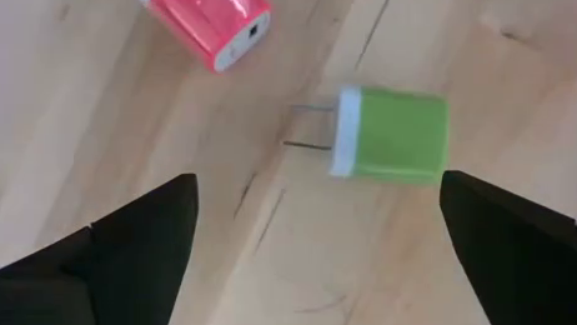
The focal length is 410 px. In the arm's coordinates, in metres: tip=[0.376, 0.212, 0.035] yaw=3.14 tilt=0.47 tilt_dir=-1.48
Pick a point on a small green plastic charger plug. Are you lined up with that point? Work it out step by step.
Small green plastic charger plug: at (389, 134)
Spot straight below the gripper: (325, 186)
Offset right in the image ≈ 0.019 m
Offset up in the image ≈ 0.017 m
Image right, in the arm's axes = (cos(yaw), sin(yaw)) = (cos(3.14), sin(3.14)) = (-1.000, 0.002)
Image up, in the arm's axes = (-sin(yaw), cos(yaw)) = (-0.002, -1.000)
Move = offset right × image right + offset up × image up = 0.019 × (-1.000, 0.002) + 0.017 × (-0.002, -1.000) = (-0.019, -0.017) m
New position = tip + move = (0.376, 0.212) + (-0.019, -0.017) = (0.357, 0.195) m
Distance to move = √((-0.019)² + (-0.017)²) = 0.025 m
Lined up (within 0.02 m)? 0.025 ≥ 0.02, so no
